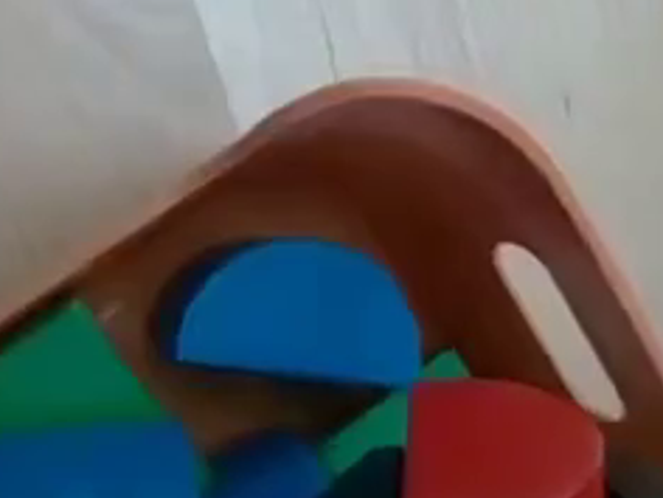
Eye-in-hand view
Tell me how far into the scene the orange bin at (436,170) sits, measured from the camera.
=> Approx. 13.3cm
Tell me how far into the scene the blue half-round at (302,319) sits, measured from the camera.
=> Approx. 13.4cm
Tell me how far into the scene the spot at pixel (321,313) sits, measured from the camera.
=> Approx. 13.5cm
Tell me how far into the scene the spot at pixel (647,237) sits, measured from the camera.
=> Approx. 19.6cm
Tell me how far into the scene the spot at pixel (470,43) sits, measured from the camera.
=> Approx. 18.1cm
